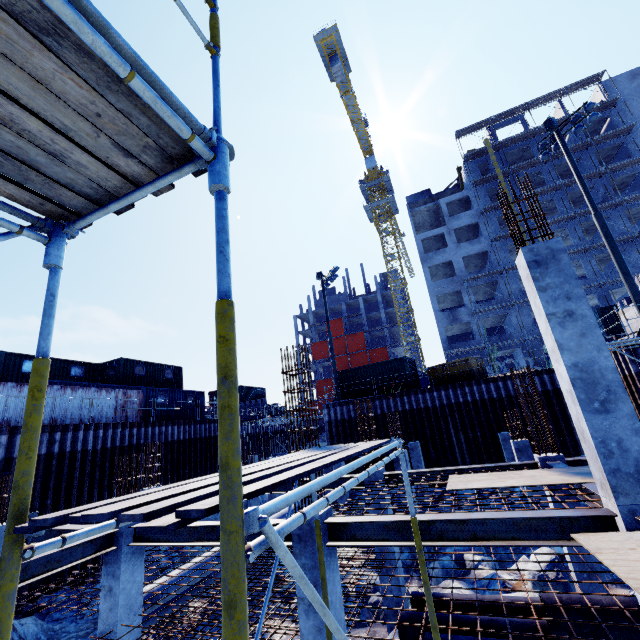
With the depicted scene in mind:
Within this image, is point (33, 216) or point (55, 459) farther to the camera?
point (55, 459)

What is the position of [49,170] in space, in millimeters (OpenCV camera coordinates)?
(-1652, -913, 1954)

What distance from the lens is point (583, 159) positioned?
119ft

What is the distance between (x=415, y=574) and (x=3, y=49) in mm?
16803

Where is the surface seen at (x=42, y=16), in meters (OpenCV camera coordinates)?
(-1.11, -1.22, 1.28)

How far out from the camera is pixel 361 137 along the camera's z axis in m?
58.6

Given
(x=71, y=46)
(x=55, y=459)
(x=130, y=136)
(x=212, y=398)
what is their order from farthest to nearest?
(x=212, y=398) → (x=55, y=459) → (x=130, y=136) → (x=71, y=46)

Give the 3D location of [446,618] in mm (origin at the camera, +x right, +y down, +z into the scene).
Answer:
(2809, 6628, 7105)

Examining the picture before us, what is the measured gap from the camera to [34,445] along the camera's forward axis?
1955 millimetres

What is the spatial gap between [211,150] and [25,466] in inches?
85.1

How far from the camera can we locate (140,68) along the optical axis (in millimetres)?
1450

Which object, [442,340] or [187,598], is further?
[442,340]

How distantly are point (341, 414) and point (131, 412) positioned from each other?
14.4 m

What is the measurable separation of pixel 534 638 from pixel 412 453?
506 inches

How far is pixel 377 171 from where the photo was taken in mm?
60094

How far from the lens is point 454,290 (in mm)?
38250

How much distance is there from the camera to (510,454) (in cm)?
1717

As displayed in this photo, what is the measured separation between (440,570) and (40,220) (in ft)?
48.1

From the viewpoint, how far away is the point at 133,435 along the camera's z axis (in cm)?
1836

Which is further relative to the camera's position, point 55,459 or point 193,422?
point 193,422

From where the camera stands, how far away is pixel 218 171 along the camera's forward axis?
70.7 inches

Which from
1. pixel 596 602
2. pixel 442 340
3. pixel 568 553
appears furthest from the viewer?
pixel 442 340

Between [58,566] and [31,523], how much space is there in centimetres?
714
